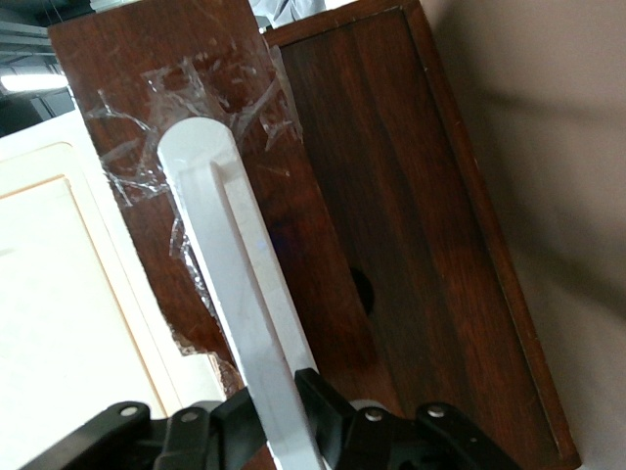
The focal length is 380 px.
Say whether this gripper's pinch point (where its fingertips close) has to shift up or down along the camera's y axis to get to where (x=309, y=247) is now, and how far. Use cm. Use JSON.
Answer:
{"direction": "up", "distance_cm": 4.9}

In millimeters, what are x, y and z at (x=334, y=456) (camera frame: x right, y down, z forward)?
(4, 50, 87)

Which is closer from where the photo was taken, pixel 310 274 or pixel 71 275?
pixel 310 274

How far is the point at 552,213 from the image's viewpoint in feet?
0.67

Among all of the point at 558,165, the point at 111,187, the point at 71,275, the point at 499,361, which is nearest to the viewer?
the point at 111,187

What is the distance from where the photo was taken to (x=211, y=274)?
123mm

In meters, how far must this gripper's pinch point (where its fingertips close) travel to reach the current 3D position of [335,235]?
0.06

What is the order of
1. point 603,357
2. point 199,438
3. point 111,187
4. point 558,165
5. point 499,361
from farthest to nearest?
point 499,361 → point 603,357 → point 558,165 → point 111,187 → point 199,438

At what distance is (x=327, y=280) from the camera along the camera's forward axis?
16.6cm

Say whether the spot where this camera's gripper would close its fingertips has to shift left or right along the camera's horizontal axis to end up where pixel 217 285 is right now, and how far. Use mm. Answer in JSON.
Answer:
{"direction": "left", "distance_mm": 20}

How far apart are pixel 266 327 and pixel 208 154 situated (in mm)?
63

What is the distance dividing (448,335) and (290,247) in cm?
15.4

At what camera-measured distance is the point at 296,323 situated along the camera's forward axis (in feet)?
0.47

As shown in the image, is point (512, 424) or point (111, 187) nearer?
point (111, 187)

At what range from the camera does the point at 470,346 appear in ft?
0.86

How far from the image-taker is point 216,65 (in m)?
0.15

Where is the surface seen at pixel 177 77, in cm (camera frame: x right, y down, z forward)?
(-5.6, -6.5, 15.2)

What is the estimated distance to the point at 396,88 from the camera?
9.58 inches

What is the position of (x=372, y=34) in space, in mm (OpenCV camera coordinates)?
(36, -130, 238)

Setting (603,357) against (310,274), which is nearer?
(310,274)

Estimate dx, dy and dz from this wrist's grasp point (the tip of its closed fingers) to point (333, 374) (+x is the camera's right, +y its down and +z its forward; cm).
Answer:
(2.0, 0.7, 0.4)

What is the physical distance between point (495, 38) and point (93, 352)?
0.986 feet

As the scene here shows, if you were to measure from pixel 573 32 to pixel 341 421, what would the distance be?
0.17 metres

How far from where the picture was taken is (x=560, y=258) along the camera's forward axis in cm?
21.2

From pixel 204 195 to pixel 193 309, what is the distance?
0.195ft

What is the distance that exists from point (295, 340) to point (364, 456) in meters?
0.06

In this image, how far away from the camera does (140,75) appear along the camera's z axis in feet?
0.49
